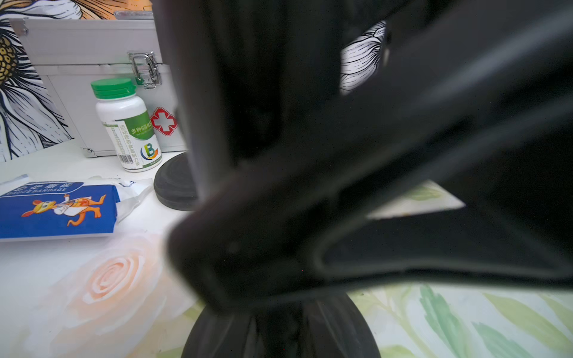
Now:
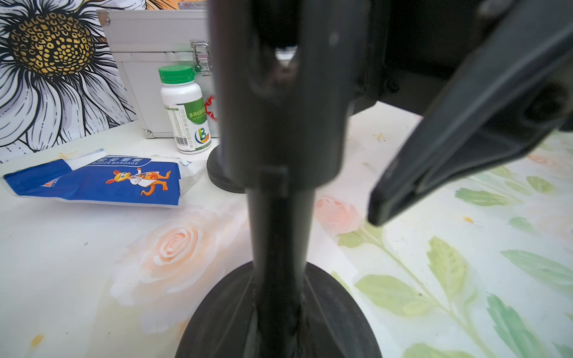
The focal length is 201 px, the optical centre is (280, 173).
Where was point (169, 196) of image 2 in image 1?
[102, 224]
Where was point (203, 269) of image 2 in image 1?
[141, 301]
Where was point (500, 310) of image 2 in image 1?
[430, 298]
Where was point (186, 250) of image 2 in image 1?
[123, 281]
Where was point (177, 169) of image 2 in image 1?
[114, 192]
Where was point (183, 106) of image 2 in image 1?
[123, 121]
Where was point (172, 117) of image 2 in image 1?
[111, 135]
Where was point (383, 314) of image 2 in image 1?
hidden
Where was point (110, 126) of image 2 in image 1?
[44, 146]
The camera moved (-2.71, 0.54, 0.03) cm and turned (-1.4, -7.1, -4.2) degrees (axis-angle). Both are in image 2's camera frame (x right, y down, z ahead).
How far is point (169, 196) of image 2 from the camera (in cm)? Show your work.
In image 1: (102, 224)
Lens distortion: small
With the camera's turn undone = (102, 224) rotated by (1.4, 7.1, 4.2) degrees = (140, 203)
Parallax in x = 140 - 169 = -29 px
Pixels from centre = 140 - 280 = -140 px
Depth = (focal length * move right - pixels from centre * move ahead) / parallax = (201 * (-2.71) - (-140) * 0.03) / (-29) = (-544.71 - (-4.2)) / (-29) = -540.51 / (-29) = 18.6 cm
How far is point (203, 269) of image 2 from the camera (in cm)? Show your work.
In image 1: (141, 301)
Lens distortion: small, but non-square pixels can throw off triangulation
Depth by eye ~ 16.3 cm
